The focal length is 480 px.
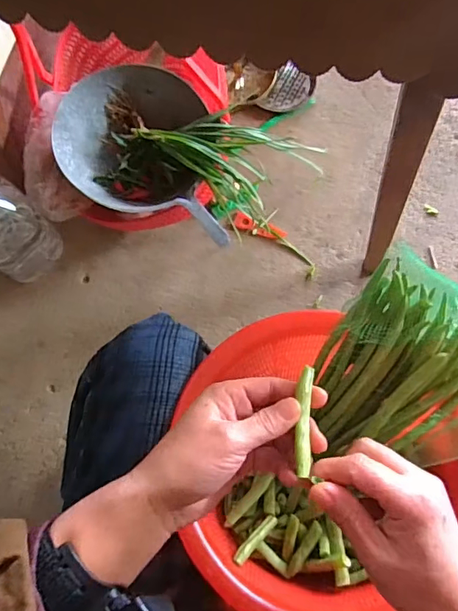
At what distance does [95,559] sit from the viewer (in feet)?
0.903

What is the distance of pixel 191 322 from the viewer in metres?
0.851

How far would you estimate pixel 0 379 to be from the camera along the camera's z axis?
0.828m

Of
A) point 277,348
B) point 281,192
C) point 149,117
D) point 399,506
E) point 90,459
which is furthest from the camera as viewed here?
point 281,192

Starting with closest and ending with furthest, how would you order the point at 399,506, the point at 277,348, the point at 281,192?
the point at 399,506, the point at 277,348, the point at 281,192

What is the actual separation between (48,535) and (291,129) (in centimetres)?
82.1

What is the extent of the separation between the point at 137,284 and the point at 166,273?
58mm

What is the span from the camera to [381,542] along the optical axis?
0.267m

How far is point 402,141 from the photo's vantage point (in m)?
0.548

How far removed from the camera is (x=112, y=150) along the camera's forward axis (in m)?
0.766

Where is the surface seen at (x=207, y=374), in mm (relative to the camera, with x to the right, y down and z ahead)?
(-19, 60, 420)

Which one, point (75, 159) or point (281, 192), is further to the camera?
point (281, 192)

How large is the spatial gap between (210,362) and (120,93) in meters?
0.542

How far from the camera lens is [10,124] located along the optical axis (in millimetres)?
851

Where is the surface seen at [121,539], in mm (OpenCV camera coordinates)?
(-64, 139, 280)

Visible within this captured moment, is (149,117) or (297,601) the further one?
(149,117)

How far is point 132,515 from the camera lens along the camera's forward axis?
11.04 inches

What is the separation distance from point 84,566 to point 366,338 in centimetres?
27.4

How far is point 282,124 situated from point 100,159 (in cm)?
36.7

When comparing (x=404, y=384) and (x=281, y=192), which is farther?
(x=281, y=192)

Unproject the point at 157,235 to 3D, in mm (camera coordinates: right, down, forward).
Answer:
(-129, -126, 863)

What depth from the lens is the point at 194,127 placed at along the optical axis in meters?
0.734

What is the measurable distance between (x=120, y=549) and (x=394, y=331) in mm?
261
